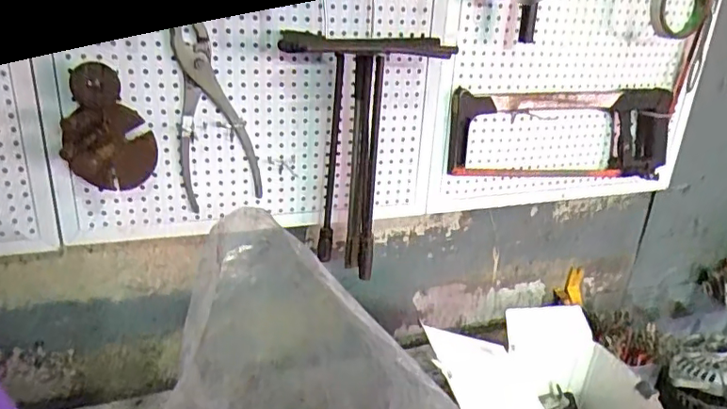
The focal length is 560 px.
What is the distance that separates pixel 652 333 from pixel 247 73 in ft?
2.425

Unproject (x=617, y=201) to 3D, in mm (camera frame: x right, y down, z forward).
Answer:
(476, -6, 1050)

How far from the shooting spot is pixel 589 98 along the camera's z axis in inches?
33.95

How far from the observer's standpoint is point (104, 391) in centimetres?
83.8

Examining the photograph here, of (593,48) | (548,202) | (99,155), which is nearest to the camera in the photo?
(99,155)

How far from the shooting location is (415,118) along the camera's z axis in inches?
31.99

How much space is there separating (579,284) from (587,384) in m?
0.405

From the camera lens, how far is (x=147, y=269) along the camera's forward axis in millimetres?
792

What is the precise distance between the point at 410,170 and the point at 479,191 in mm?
133

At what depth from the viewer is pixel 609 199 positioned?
1040 mm

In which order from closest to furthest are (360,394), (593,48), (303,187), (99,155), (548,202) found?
(360,394) < (99,155) < (303,187) < (593,48) < (548,202)

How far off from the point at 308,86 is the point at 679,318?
0.879 metres

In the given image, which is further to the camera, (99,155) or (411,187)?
(411,187)

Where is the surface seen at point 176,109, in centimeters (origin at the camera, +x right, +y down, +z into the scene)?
(-23.0, -11.6, 68.8)

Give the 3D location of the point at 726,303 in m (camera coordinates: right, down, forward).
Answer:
(0.729, 0.200, 1.125)

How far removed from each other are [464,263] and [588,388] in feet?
1.035

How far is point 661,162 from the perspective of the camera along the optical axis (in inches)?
36.84

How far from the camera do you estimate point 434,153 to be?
33.20 inches

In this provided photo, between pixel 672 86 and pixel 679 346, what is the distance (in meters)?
0.433

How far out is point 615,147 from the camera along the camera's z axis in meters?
0.932

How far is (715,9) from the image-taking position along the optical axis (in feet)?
2.939
